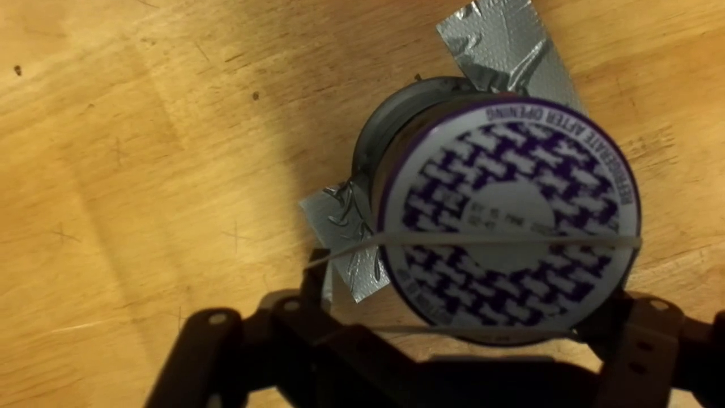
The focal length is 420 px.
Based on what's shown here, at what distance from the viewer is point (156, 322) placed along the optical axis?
0.265 meters

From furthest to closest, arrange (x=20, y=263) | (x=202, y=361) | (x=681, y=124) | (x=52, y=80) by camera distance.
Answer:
(x=20, y=263) > (x=52, y=80) > (x=681, y=124) > (x=202, y=361)

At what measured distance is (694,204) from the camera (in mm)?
226

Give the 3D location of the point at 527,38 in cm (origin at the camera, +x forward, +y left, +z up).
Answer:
(21.8, -8.6, 8.8)

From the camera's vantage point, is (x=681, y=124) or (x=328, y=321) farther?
(x=681, y=124)

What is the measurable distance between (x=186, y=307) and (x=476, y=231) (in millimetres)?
214

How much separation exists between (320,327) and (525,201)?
6.1 centimetres

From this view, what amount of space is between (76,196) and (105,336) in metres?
0.092

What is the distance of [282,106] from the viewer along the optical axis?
0.770ft

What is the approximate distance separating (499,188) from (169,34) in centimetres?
21.1

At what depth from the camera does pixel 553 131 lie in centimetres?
10.3

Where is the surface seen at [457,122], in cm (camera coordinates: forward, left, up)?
(10.4, -2.4, 2.1)

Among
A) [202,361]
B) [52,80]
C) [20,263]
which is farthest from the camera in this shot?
[20,263]

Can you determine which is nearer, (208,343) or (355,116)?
(208,343)

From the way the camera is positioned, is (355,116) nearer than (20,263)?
Yes

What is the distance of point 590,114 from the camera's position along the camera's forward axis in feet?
0.732

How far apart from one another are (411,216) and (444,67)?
141 mm

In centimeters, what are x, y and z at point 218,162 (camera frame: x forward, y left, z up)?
(24.3, 8.5, 2.6)

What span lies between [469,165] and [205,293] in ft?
0.680

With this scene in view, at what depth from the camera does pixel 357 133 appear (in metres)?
0.234

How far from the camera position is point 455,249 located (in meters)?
0.112

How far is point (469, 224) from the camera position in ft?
0.362

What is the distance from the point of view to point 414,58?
0.225m
